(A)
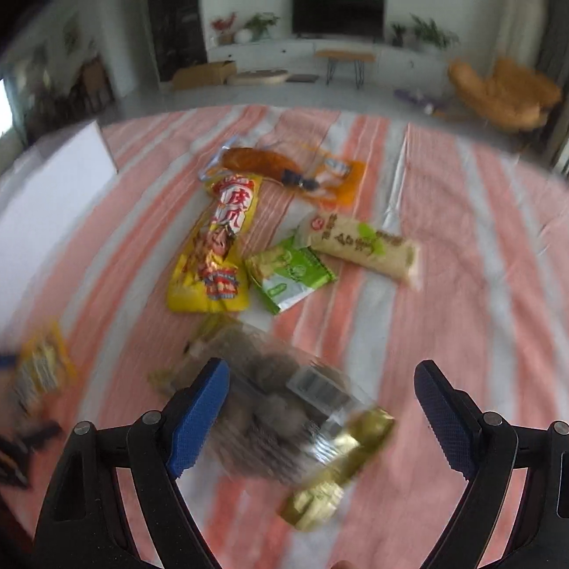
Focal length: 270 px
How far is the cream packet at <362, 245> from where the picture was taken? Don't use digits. twenty centimetres
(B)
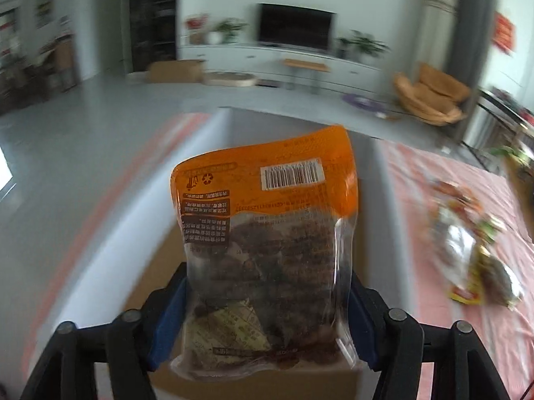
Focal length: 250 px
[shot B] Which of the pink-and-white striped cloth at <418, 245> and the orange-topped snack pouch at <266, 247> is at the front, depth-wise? the orange-topped snack pouch
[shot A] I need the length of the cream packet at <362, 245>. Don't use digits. ten centimetres
